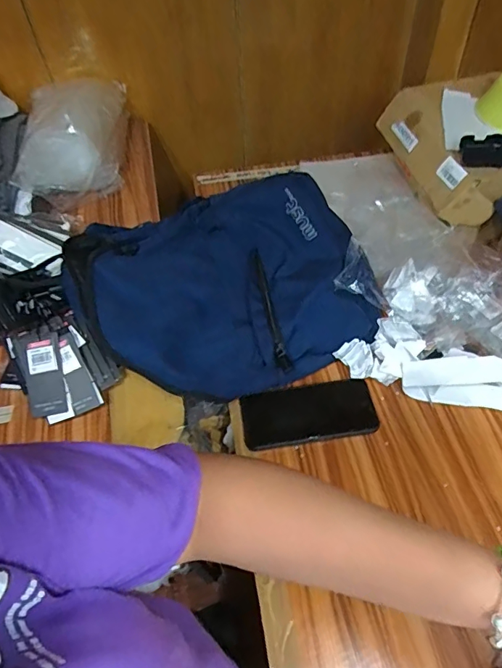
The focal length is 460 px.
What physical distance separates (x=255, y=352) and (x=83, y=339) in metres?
0.241

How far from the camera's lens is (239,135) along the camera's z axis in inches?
48.26

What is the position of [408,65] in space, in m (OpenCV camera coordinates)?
(0.379, -0.646, 1.108)

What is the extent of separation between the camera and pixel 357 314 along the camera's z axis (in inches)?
26.55

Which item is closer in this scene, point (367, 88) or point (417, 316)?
point (417, 316)

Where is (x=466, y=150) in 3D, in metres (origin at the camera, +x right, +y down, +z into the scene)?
(0.318, -0.271, 0.680)

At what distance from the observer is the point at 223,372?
608 mm

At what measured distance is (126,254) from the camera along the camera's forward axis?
2.298 ft

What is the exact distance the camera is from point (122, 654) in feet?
0.696

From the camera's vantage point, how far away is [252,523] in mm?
287

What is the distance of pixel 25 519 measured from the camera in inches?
8.56

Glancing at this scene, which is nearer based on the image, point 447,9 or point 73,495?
point 73,495

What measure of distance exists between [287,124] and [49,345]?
855mm

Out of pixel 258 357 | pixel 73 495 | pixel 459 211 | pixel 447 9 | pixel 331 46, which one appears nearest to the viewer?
pixel 73 495

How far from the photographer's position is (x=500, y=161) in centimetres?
68.6

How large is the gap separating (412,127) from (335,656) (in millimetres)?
773

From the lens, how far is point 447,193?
707 mm

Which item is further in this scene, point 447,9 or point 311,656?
point 447,9

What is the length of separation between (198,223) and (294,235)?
159 mm

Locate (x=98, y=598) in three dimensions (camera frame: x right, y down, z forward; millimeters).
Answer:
(-83, 145, 252)

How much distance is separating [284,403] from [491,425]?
26.7cm

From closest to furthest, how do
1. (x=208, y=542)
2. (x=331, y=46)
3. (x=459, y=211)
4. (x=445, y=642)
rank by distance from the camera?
(x=208, y=542), (x=445, y=642), (x=459, y=211), (x=331, y=46)

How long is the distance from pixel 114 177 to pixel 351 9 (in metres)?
0.663
